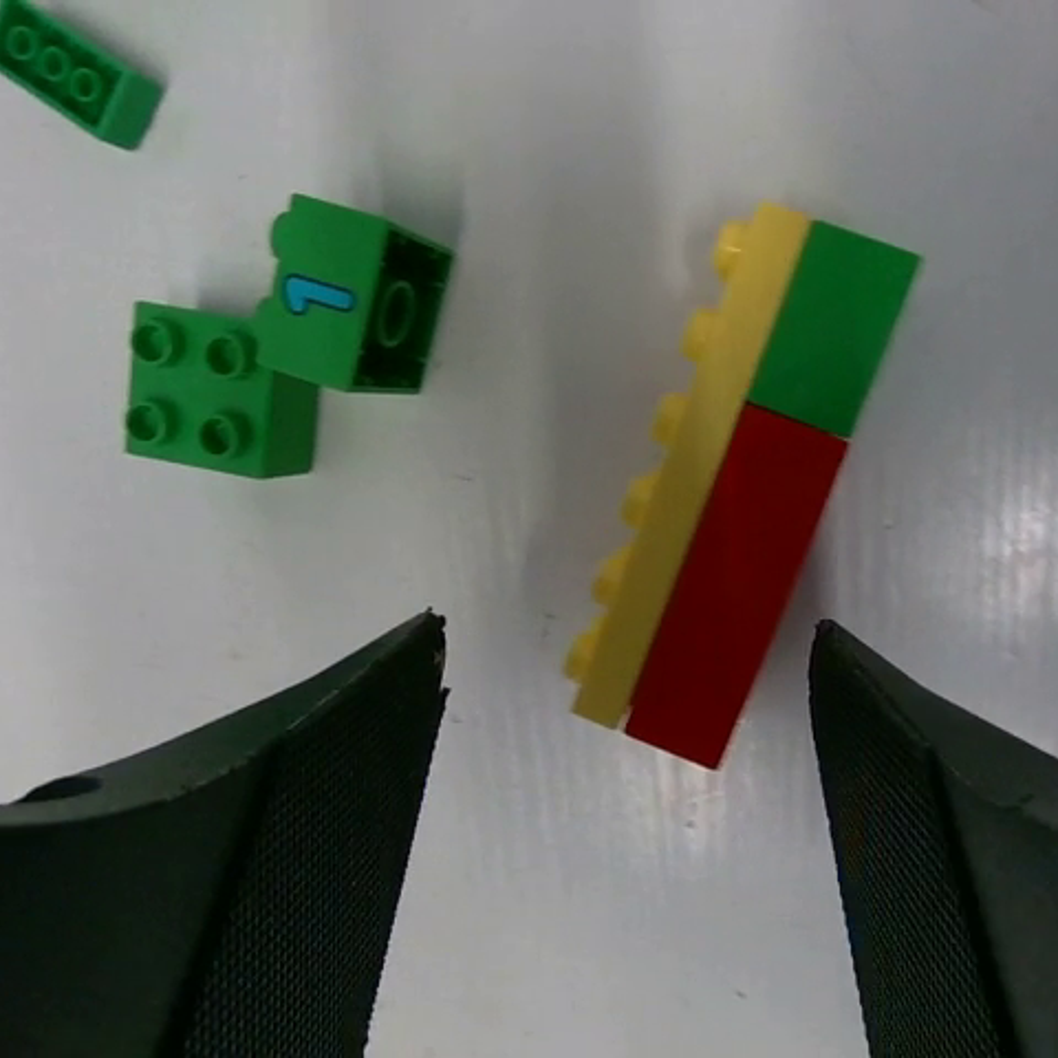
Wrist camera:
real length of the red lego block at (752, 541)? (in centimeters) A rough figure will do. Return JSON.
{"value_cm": 6}
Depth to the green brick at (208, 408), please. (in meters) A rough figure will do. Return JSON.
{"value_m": 0.17}
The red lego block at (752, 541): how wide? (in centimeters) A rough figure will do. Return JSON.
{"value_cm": 2}
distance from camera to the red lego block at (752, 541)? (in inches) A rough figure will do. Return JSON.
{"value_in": 6}
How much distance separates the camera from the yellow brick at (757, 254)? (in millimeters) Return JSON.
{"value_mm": 142}
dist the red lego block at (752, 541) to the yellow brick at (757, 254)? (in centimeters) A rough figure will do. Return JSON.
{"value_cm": 5}
